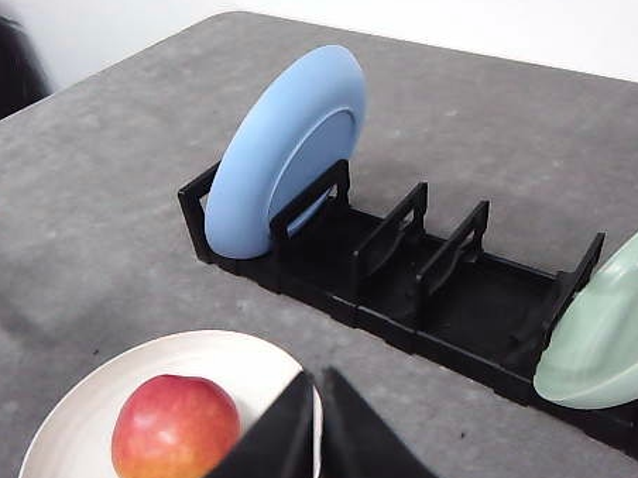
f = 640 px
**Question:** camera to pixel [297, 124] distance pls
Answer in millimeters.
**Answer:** 461 mm

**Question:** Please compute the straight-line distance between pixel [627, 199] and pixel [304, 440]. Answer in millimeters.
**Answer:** 580 mm

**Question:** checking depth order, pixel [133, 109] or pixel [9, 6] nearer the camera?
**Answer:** Pixel [133, 109]

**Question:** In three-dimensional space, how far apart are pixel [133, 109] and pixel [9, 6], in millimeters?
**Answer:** 1057 mm

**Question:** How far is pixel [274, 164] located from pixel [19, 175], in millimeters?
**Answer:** 451 mm

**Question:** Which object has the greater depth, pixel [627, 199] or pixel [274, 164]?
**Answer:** Pixel [627, 199]

